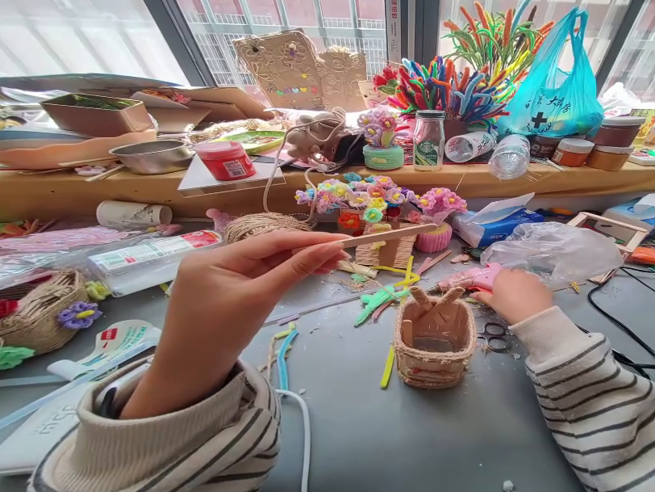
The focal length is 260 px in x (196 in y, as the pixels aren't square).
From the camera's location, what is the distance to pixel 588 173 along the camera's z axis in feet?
1.124

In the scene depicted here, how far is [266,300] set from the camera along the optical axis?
15.9 centimetres

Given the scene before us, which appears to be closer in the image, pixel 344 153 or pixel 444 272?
pixel 444 272

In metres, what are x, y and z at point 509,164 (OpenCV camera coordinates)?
(0.286, -0.177, 0.335)

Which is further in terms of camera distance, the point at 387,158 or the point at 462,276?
the point at 387,158

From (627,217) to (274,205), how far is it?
0.672 m

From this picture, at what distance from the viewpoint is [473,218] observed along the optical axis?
39.0 cm

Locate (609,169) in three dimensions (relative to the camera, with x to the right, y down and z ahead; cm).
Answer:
(52.1, -18.9, 32.7)

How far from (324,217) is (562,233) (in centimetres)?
42.3

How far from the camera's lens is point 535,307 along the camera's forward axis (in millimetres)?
215

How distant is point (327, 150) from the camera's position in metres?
0.468

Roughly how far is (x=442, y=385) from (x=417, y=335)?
7.2 centimetres

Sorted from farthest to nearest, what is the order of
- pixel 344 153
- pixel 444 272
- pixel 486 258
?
pixel 344 153 > pixel 444 272 > pixel 486 258

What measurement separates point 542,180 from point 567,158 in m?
0.090

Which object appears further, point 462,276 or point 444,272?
point 444,272

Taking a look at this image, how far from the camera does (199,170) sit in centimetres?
48.5

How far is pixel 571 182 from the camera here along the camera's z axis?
35.9cm

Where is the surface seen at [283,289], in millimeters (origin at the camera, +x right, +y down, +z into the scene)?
(-21, 30, 159)

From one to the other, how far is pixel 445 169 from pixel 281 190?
0.968 feet

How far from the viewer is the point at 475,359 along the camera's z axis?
0.266 metres

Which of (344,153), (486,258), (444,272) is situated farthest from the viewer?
(344,153)

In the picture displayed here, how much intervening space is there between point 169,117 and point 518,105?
1033 millimetres

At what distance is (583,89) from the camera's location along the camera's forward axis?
31.2cm
